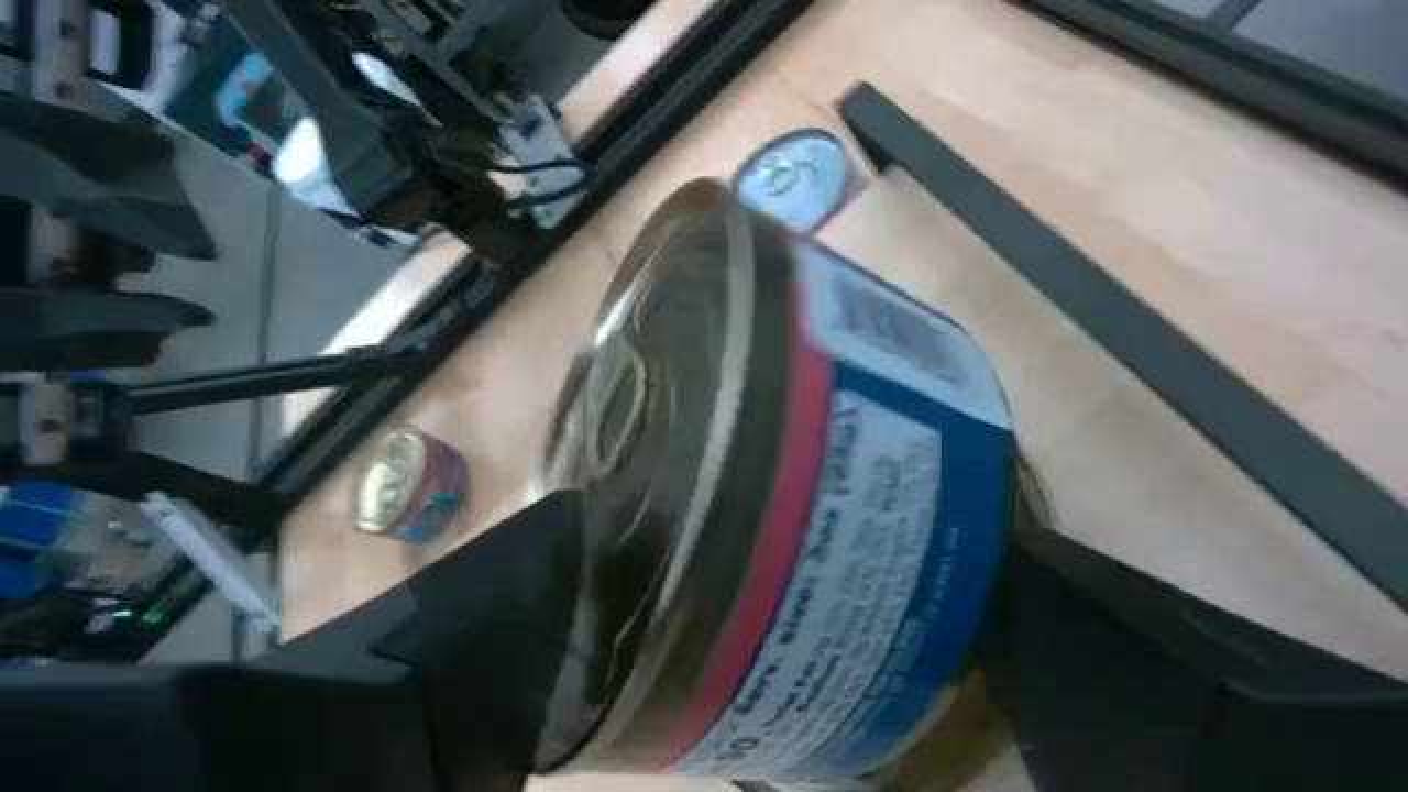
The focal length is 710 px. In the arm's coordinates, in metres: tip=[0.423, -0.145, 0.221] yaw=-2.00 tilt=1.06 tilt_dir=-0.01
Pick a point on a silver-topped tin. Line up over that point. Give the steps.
Silver-topped tin: pixel (768, 485)
Spot straight below the gripper: (776, 521)
Error right in the image ≈ 0.015 m
Error up in the image ≈ -0.009 m, ignoring height (the point only appears above the landing spot because of the viewpoint)
Image right, in the arm's axes = (cos(yaw), sin(yaw)) = (cos(-2.00), sin(-2.00)) = (-0.416, -0.909)
Image up, in the arm's axes = (-sin(yaw), cos(yaw)) = (0.909, -0.416)
Move = error right * image right + error up * image up = 0.015 * (-0.416, -0.909) + (-0.009) * (0.909, -0.416) = (-0.014, -0.010) m
Goal = tip + move = (0.423, -0.145) + (-0.014, -0.010) = (0.409, -0.155) m
Distance to move = sqrt((-0.014)^2 + (-0.010)^2) = 0.017 m
Lined up already (within 0.02 m)? 0.017 < 0.02, so yes
